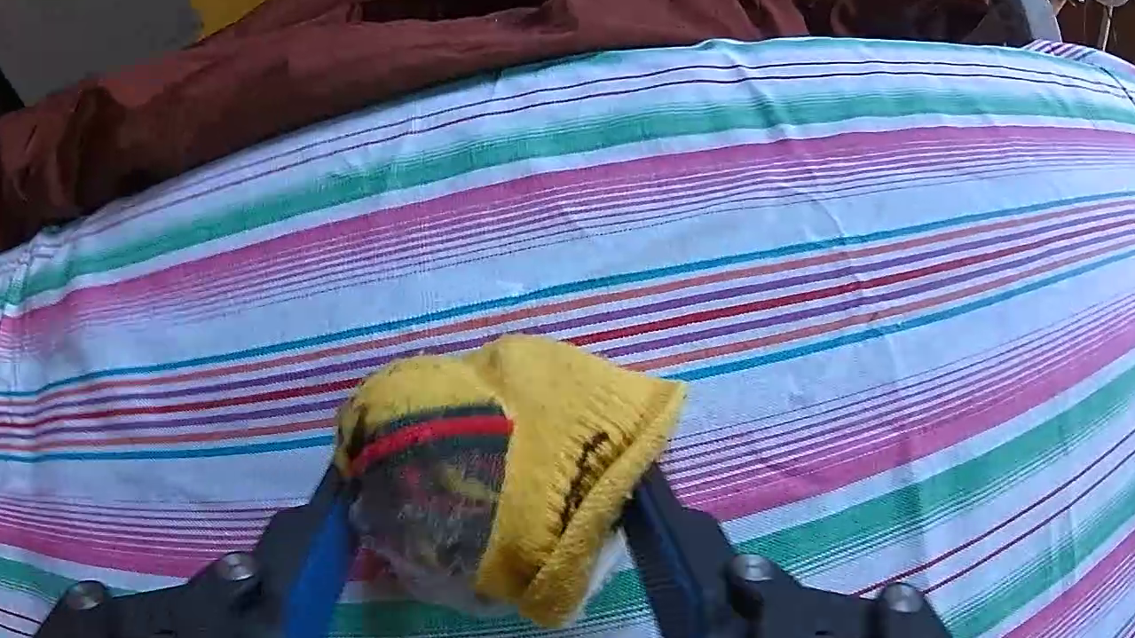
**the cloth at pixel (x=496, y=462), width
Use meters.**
0.056 meters

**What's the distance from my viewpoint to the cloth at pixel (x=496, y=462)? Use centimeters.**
9.8 centimeters

